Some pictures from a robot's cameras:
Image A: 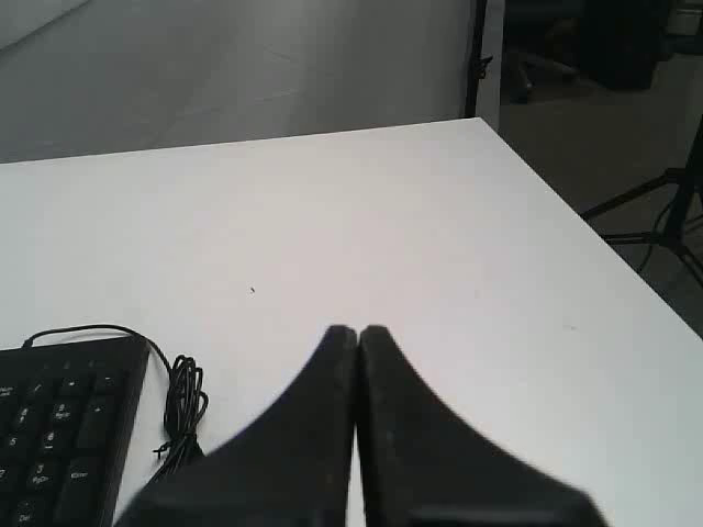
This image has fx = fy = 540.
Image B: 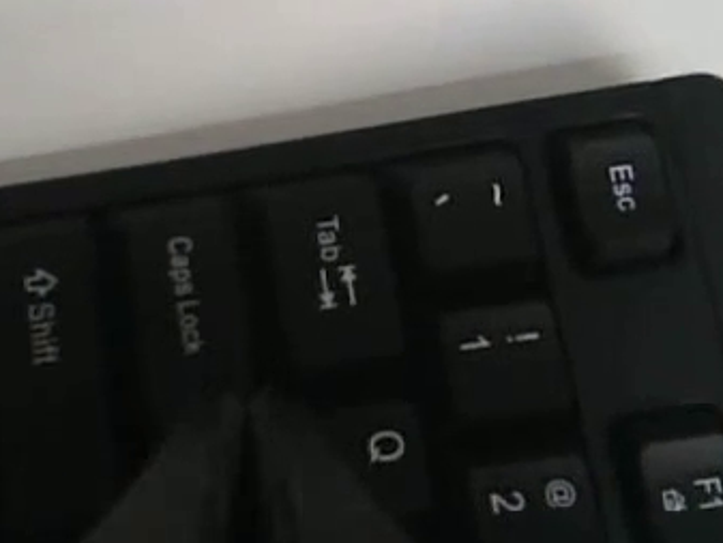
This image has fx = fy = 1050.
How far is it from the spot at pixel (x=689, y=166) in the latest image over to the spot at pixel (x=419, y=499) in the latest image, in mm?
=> Straight line: 56 millimetres.
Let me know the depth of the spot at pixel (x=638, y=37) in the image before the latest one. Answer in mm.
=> I'd say 2569 millimetres.
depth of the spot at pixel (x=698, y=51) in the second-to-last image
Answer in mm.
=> 3189 millimetres.
